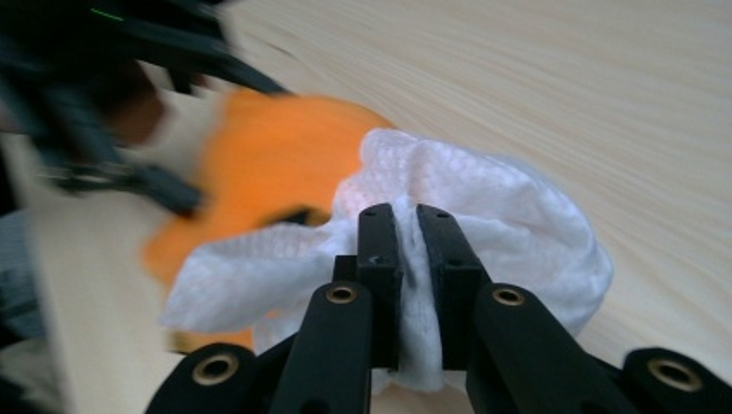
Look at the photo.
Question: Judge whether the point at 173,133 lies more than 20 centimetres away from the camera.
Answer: Yes.

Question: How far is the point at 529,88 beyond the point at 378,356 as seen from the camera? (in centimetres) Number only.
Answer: 19.7

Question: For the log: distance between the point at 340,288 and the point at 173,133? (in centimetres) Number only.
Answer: 30.9

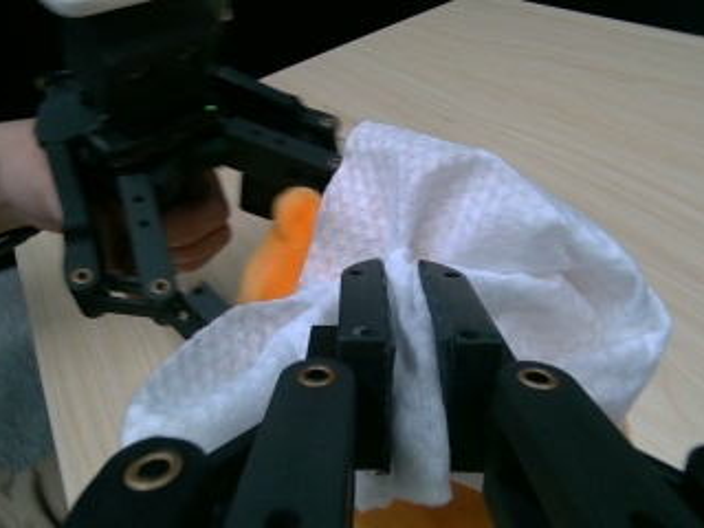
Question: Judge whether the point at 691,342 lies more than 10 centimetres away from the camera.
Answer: Yes.

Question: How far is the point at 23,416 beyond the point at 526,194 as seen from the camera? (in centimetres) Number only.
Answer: 95.9

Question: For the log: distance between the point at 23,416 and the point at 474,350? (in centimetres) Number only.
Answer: 130.1

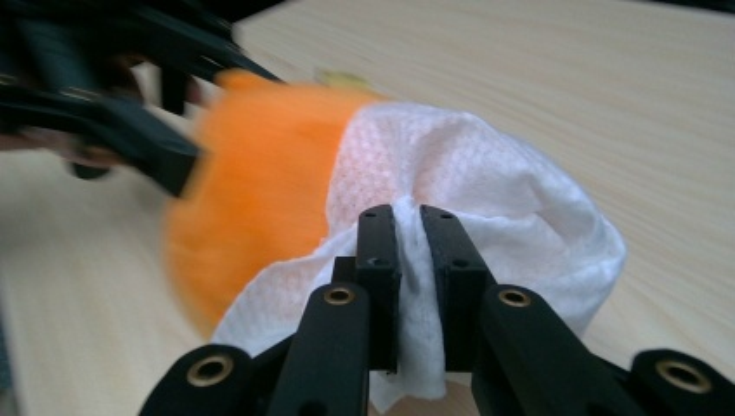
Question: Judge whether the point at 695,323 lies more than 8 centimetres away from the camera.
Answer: Yes.

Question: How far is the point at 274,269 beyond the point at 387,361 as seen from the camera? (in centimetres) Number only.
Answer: 2.5

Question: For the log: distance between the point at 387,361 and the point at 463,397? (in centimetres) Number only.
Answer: 10.7

